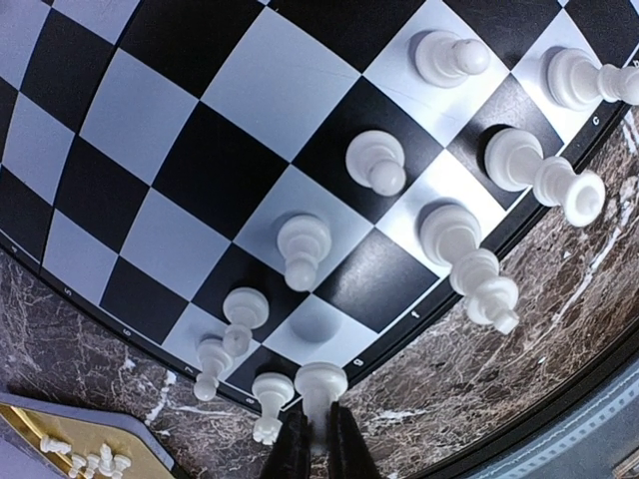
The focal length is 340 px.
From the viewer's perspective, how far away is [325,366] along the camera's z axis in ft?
0.339

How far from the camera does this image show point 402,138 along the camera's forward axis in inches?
3.55

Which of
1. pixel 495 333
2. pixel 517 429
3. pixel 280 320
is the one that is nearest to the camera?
pixel 280 320

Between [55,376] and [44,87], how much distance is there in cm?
19.3

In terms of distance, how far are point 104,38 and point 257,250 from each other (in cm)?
8.3

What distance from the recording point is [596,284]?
13.3cm

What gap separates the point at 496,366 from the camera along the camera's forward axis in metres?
0.157

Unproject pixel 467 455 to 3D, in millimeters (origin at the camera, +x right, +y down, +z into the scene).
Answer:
(118, 162, 205)

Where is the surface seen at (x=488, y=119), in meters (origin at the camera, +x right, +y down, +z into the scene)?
(0.052, -0.035, 0.086)

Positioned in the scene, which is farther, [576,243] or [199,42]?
[576,243]

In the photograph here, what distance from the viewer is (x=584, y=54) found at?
6.8 centimetres

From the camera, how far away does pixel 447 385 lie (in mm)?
163

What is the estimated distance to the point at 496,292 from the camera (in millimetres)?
67

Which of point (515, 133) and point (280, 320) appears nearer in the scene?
point (515, 133)

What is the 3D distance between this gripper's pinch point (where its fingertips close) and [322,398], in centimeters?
0.7

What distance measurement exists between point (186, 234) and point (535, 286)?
147mm

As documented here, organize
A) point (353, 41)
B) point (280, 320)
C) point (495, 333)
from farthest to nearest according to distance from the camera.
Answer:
point (495, 333) → point (280, 320) → point (353, 41)

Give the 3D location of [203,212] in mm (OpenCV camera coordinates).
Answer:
(-33, -9, 102)

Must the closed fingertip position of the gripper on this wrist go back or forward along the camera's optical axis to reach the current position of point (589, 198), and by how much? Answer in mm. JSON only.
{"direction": "back", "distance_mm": 36}

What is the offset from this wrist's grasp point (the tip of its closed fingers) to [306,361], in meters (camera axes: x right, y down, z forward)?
(-0.004, -0.006, 0.038)

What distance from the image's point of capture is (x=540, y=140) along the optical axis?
8.8 centimetres

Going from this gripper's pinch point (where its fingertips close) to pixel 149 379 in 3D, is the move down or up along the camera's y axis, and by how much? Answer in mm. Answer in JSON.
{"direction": "down", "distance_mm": 24}

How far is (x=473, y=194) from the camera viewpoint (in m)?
0.097

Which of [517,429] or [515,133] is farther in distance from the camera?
[517,429]

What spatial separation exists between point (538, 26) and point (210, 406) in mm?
226

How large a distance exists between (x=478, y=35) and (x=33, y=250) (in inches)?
6.99

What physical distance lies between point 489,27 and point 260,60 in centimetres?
6.5
